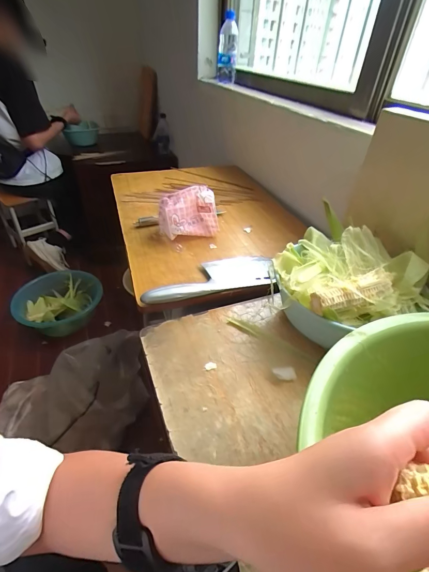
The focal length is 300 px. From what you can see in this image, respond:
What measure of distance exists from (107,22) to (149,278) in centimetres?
50.7

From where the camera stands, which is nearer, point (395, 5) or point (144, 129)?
point (395, 5)

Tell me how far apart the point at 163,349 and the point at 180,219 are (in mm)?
226

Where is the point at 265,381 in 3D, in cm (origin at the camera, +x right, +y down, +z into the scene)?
(6.3, 11.6, 36.8)

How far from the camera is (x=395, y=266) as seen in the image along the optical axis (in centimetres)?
38.9

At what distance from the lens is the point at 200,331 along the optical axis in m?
0.429

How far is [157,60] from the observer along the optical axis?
29.30 inches

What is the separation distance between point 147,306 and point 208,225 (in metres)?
0.206

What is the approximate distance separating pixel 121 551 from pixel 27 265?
3.791 ft

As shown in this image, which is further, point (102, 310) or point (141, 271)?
point (102, 310)

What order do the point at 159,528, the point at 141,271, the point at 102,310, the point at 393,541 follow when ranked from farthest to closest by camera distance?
the point at 102,310, the point at 141,271, the point at 159,528, the point at 393,541

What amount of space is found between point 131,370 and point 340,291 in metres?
0.848

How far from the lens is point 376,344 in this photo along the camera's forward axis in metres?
0.273

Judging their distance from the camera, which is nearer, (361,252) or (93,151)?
(361,252)

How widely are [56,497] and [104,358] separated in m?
0.752

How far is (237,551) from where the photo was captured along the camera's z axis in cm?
13.9

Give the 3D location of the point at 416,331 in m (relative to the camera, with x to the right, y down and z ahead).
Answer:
(0.189, 0.043, 0.282)

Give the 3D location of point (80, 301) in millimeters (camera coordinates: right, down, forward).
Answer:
(-494, 56, 1120)

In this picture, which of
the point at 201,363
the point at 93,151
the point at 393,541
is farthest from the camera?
the point at 93,151

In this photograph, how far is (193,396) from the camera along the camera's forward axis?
349 mm

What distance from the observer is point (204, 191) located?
0.523 meters

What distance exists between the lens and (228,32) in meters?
0.537

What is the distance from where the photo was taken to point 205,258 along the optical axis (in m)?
0.523
